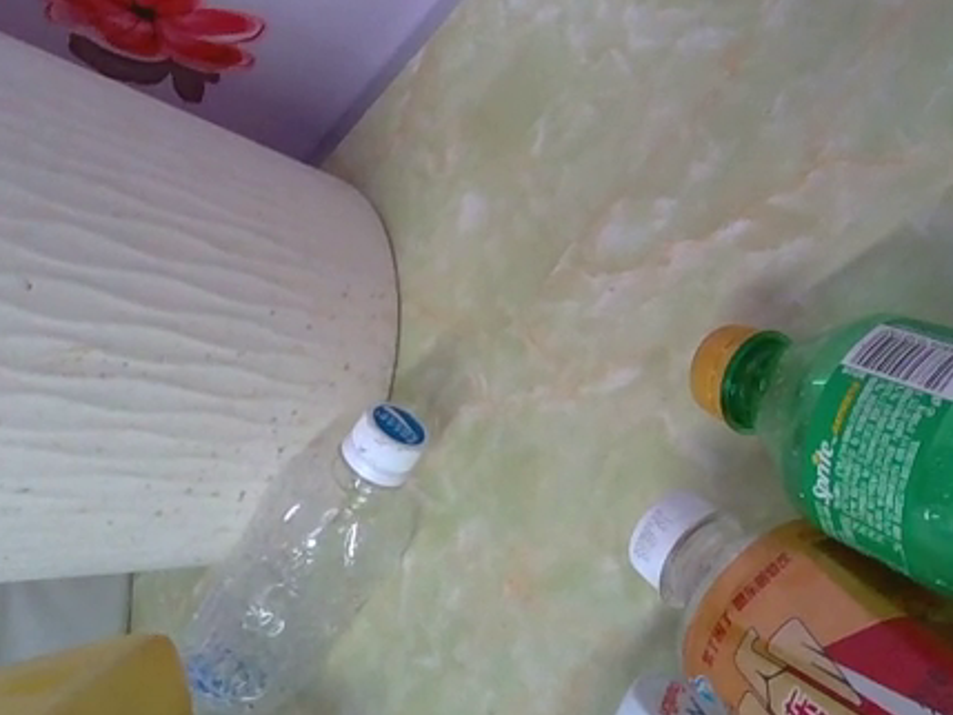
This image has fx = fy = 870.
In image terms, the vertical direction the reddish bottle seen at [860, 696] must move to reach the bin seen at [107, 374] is up.
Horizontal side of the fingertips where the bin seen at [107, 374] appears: left
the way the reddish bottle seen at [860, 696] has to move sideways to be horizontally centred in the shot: left.
